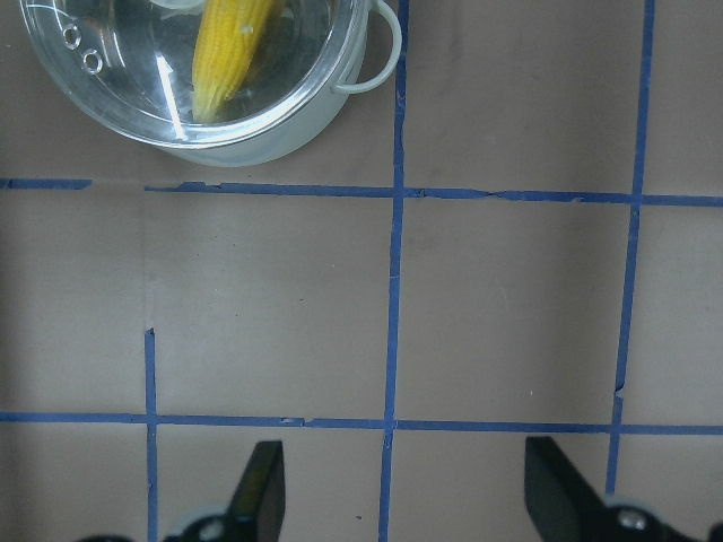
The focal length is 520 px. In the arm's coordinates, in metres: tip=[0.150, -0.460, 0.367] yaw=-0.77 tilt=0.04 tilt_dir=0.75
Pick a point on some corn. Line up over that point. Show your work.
Corn: at (232, 46)
Spot straight below the gripper: (376, 309)
Gap right in the image ~ -0.112 m
Gap up in the image ~ 0.223 m
Image right, in the arm's axes = (cos(yaw), sin(yaw)) = (cos(-0.77), sin(-0.77)) = (0.718, -0.696)
Image up, in the arm's axes = (-sin(yaw), cos(yaw)) = (0.696, 0.718)
Move = gap right * image right + gap up * image up = -0.112 * (0.718, -0.696) + 0.223 * (0.696, 0.718) = (0.075, 0.238) m
Target = tip + move = (0.150, -0.460) + (0.075, 0.238) = (0.225, -0.222) m
Distance to move = sqrt(0.075**2 + 0.238**2) = 0.250 m
Lined up to begin with (within 0.02 m)? 0.250 >= 0.02, so no
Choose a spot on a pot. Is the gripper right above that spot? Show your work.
Pot: at (329, 113)
Spot straight below the gripper: (376, 309)
Gap right in the image ~ -0.039 m
Gap up in the image ~ 0.177 m
Image right, in the arm's axes = (cos(yaw), sin(yaw)) = (cos(-0.77), sin(-0.77)) = (0.718, -0.696)
Image up, in the arm's axes = (-sin(yaw), cos(yaw)) = (0.696, 0.718)
Move = gap right * image right + gap up * image up = -0.039 * (0.718, -0.696) + 0.177 * (0.696, 0.718) = (0.095, 0.154) m
Target = tip + move = (0.150, -0.460) + (0.095, 0.154) = (0.245, -0.306) m
Distance to move = sqrt(0.095**2 + 0.154**2) = 0.181 m
Lined up (within 0.02 m)? 0.181 >= 0.02, so no
